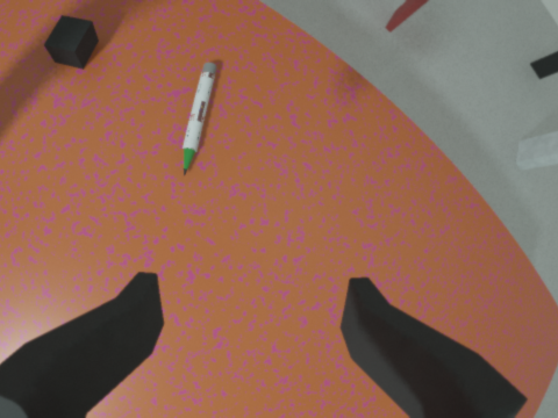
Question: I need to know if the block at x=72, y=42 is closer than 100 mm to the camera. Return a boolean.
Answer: False

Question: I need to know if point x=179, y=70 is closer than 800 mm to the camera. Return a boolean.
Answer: True

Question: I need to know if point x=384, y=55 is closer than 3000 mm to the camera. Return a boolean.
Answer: True

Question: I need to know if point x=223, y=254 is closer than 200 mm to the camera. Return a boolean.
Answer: False

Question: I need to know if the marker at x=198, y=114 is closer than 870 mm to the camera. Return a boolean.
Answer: True

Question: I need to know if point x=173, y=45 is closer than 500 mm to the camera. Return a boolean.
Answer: True

